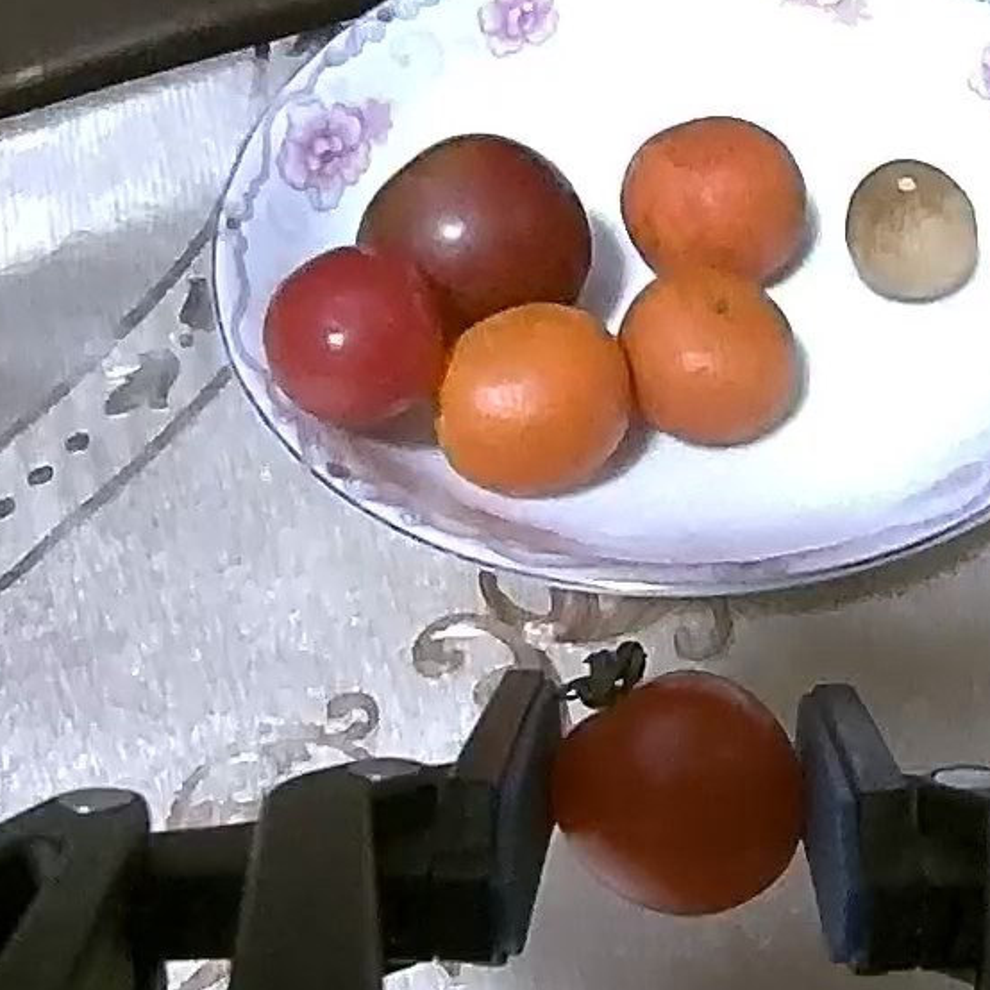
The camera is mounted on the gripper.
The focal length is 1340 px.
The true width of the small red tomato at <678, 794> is 0.026 m.
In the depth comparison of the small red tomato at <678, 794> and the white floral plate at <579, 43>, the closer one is the small red tomato.
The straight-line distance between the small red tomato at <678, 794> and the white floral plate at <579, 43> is 0.207 m.
